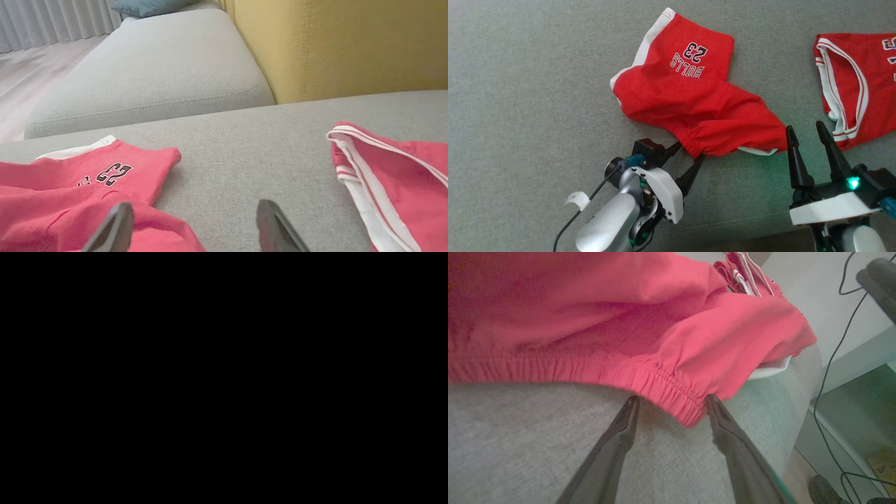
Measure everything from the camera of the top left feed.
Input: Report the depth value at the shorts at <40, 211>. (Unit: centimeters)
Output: Around 19.5 centimeters
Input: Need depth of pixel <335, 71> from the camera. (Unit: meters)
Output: Around 0.570 meters
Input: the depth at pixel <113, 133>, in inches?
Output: Around 17.1 inches
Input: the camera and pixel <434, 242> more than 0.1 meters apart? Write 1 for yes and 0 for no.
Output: 1
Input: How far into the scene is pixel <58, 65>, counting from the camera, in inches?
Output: Around 102.2 inches
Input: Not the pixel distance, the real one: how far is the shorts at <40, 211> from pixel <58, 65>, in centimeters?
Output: Around 277.6 centimeters
